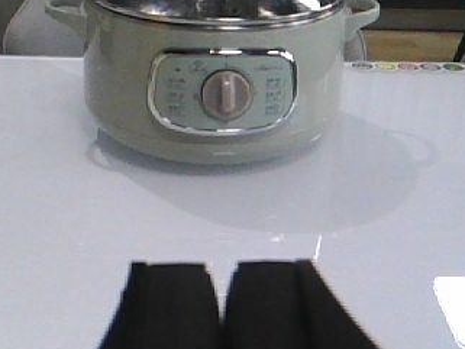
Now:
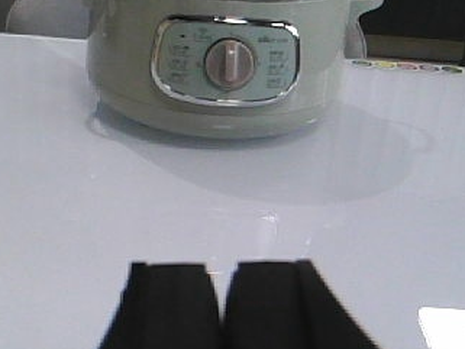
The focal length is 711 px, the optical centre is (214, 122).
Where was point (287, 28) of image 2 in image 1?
[283, 55]
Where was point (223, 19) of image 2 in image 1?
[218, 51]
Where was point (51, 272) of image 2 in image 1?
[58, 327]
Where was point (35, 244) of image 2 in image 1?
[42, 295]
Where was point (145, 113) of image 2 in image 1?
[145, 144]
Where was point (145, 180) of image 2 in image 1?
[148, 215]
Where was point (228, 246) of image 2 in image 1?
hidden
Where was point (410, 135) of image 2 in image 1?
[413, 145]
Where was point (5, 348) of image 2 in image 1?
out of view
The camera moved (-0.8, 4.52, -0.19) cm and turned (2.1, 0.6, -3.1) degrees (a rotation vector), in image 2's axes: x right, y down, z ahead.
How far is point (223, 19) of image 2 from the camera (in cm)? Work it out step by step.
Same point in image 1: (218, 51)
Lens distortion: small
With the camera's turn undone = (218, 51) rotated by (-2.1, -0.6, 3.1) degrees = (214, 77)
Disparity in y = 77 − 19 = 58 px
Pixels from centre = 77 − 122 = -45 px
Depth = (focal length × move down − pixels from centre × move ahead) ÷ disparity = (711 × 4.52 − (-45) × (-0.19)) ÷ 58 = (3213.72 − 8.55) ÷ 58 = 3205.17 ÷ 58 = 55.3 cm
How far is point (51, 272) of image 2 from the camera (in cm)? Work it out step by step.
Same point in image 1: (58, 327)
Lens distortion: small
With the camera's turn undone = (58, 327) rotated by (-2.1, -0.6, 3.1) degrees = (37, 347)
Disparity in y = 347 − 272 = 75 px
Pixels from centre = 347 − 122 = 225 px
Depth = (focal length × move down − pixels from centre × move ahead) ÷ disparity = (711 × 4.52 − 225 × (-0.19)) ÷ 75 = (3213.72 − (-42.75)) ÷ 75 = 3256.47 ÷ 75 = 43.4 cm
